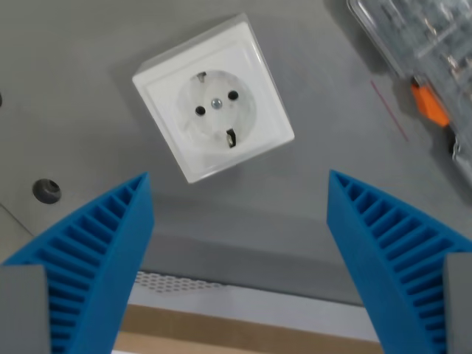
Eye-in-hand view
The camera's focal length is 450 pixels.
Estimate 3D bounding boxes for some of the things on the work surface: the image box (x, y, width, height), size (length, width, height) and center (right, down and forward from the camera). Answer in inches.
1. white power socket: [133, 14, 161, 169], [2.4, 2.3, 2.0], [-0.4, -1.7, 9.2] in

